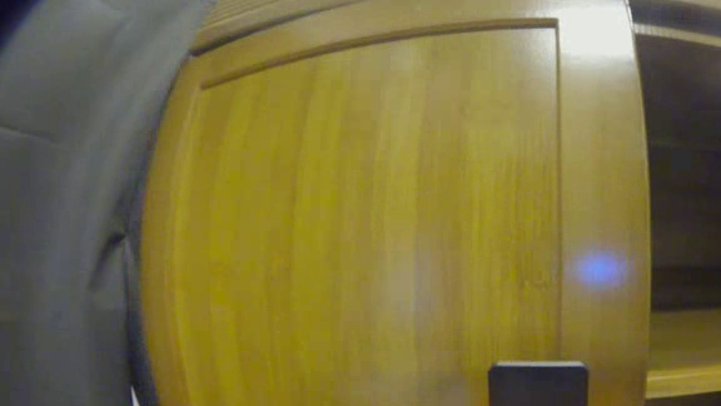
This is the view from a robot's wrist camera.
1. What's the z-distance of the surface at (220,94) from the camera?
0.259 metres
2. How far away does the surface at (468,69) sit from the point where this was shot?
0.182 metres
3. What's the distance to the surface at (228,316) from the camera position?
0.214 metres
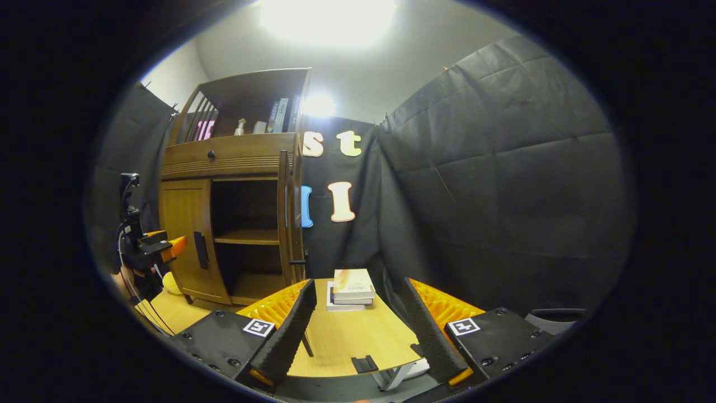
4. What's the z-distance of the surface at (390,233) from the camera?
1.148 metres
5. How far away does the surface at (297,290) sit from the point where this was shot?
0.120 metres
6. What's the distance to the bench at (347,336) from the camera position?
0.475 metres
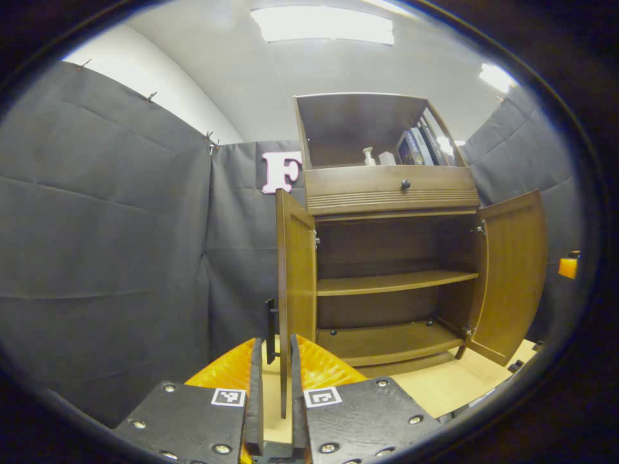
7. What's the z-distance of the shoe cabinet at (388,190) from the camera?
0.642 metres
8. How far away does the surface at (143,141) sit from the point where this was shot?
0.748 metres
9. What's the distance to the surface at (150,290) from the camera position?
0.710 metres
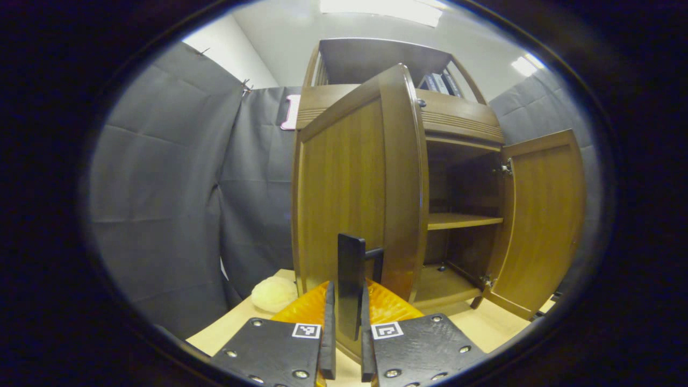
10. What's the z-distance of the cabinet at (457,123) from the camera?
0.371 metres
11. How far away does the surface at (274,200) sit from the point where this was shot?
1.023 metres
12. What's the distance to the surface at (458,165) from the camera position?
0.675 metres
